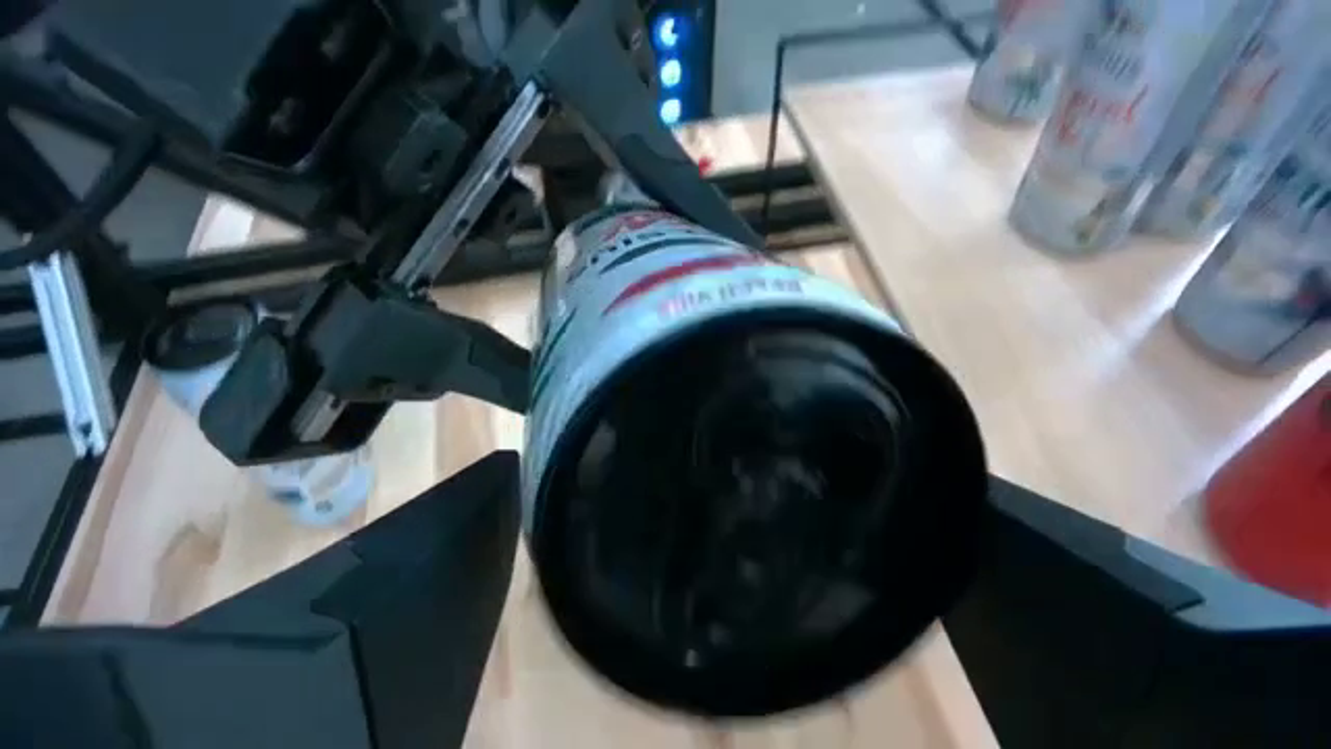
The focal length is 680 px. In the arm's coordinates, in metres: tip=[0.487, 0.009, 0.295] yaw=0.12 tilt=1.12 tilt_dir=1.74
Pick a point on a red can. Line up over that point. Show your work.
Red can: at (1269, 492)
Spot straight below the gripper: (726, 482)
Offset right in the picture ≈ 0.187 m
Offset up in the picture ≈ 0.066 m
Picture right, in the arm's axes = (cos(yaw), sin(yaw)) = (cos(0.12), sin(0.12)) = (0.993, 0.120)
Picture up, in the arm's axes = (-sin(yaw), cos(yaw)) = (-0.120, 0.993)
Move = offset right · picture right + offset up · picture up = 0.187 · (0.993, 0.120) + 0.066 · (-0.120, 0.993) = (0.178, 0.088) m
Target = tip + move = (0.487, 0.009) + (0.178, 0.088) = (0.665, 0.097) m
Distance to move = √(0.178² + 0.088²) = 0.199 m
Lined up before moving (within 0.02 m)? 0.199 ≥ 0.02, so no
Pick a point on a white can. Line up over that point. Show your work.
White can: at (321, 487)
Spot straight below the gripper: (726, 482)
Offset right in the picture ≈ -0.235 m
Offset up in the picture ≈ 0.160 m
Picture right, in the arm's axes = (cos(yaw), sin(yaw)) = (cos(0.12), sin(0.12)) = (0.993, 0.120)
Picture up, in the arm's axes = (-sin(yaw), cos(yaw)) = (-0.120, 0.993)
Move = offset right · picture right + offset up · picture up = -0.235 · (0.993, 0.120) + 0.160 · (-0.120, 0.993) = (-0.253, 0.131) m
Target = tip + move = (0.487, 0.009) + (-0.253, 0.131) = (0.234, 0.140) m
Distance to move = √((-0.253)² + 0.131²) = 0.285 m
Lined up before moving (within 0.02 m)? 0.285 ≥ 0.02, so no
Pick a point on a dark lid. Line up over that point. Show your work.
Dark lid: at (196, 333)
Spot straight below the gripper: (726, 482)
Offset right in the picture ≈ -0.255 m
Offset up in the picture ≈ 0.180 m
Picture right, in the arm's axes = (cos(yaw), sin(yaw)) = (cos(0.12), sin(0.12)) = (0.993, 0.120)
Picture up, in the arm's axes = (-sin(yaw), cos(yaw)) = (-0.120, 0.993)
Move = offset right · picture right + offset up · picture up = -0.255 · (0.993, 0.120) + 0.180 · (-0.120, 0.993) = (-0.275, 0.148) m
Target = tip + move = (0.487, 0.009) + (-0.275, 0.148) = (0.212, 0.157) m
Distance to move = √((-0.275)² + 0.148²) = 0.312 m
Lined up before moving (within 0.02 m)? 0.312 ≥ 0.02, so no
